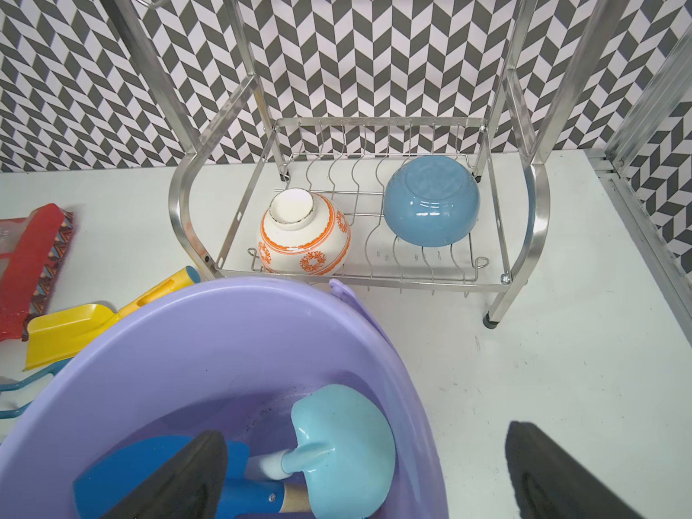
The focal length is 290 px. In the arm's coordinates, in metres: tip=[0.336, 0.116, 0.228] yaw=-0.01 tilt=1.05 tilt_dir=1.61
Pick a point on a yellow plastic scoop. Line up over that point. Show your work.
Yellow plastic scoop: at (65, 330)
Where the gripper would land: (369, 465)
Gap right in the picture ≈ -0.367 m
Gap up in the picture ≈ 0.128 m
Picture right, in the arm's axes = (cos(yaw), sin(yaw)) = (cos(-0.01), sin(-0.01)) = (1.000, -0.010)
Picture up, in the arm's axes = (-sin(yaw), cos(yaw)) = (0.010, 1.000)
Move = gap right * picture right + gap up * picture up = -0.367 * (1.000, -0.010) + 0.128 * (0.010, 1.000) = (-0.366, 0.132) m
Goal = tip + move = (0.336, 0.116) + (-0.366, 0.132) = (-0.030, 0.248) m
Distance to move = sqrt((-0.366)^2 + 0.132^2) = 0.389 m
Lined up before the move (within 0.02 m)? 0.389 >= 0.02, so no
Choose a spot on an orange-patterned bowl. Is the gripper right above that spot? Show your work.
Orange-patterned bowl: at (304, 236)
Where the gripper would land: (369, 465)
Gap right in the picture ≈ -0.057 m
Gap up in the picture ≈ 0.181 m
Picture right, in the arm's axes = (cos(yaw), sin(yaw)) = (cos(-0.01), sin(-0.01)) = (1.000, -0.010)
Picture up, in the arm's axes = (-sin(yaw), cos(yaw)) = (0.010, 1.000)
Move = gap right * picture right + gap up * picture up = -0.057 * (1.000, -0.010) + 0.181 * (0.010, 1.000) = (-0.055, 0.182) m
Goal = tip + move = (0.336, 0.116) + (-0.055, 0.182) = (0.281, 0.298) m
Distance to move = sqrt((-0.055)^2 + 0.182^2) = 0.190 m
Lined up (within 0.02 m)? 0.190 >= 0.02, so no
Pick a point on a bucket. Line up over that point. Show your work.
Bucket: at (212, 359)
Where the gripper would land: (369, 465)
Gap right in the picture ≈ -0.106 m
Gap up in the picture ≈ 0.055 m
Picture right, in the arm's axes = (cos(yaw), sin(yaw)) = (cos(-0.01), sin(-0.01)) = (1.000, -0.010)
Picture up, in the arm's axes = (-sin(yaw), cos(yaw)) = (0.010, 1.000)
Move = gap right * picture right + gap up * picture up = -0.106 * (1.000, -0.010) + 0.055 * (0.010, 1.000) = (-0.105, 0.056) m
Goal = tip + move = (0.336, 0.116) + (-0.105, 0.056) = (0.231, 0.172) m
Distance to move = sqrt((-0.105)^2 + 0.056^2) = 0.119 m
Lined up before the move (within 0.02 m)? 0.119 >= 0.02, so no
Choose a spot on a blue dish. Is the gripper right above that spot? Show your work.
Blue dish: at (431, 195)
Where the gripper would land: (369, 465)
Gap right in the picture ≈ 0.077 m
Gap up in the picture ≈ 0.226 m
Picture right, in the arm's axes = (cos(yaw), sin(yaw)) = (cos(-0.01), sin(-0.01)) = (1.000, -0.010)
Picture up, in the arm's axes = (-sin(yaw), cos(yaw)) = (0.010, 1.000)
Move = gap right * picture right + gap up * picture up = 0.077 * (1.000, -0.010) + 0.226 * (0.010, 1.000) = (0.079, 0.225) m
Goal = tip + move = (0.336, 0.116) + (0.079, 0.225) = (0.415, 0.341) m
Distance to move = sqrt(0.079^2 + 0.225^2) = 0.238 m
Lined up (within 0.02 m)? 0.238 >= 0.02, so no
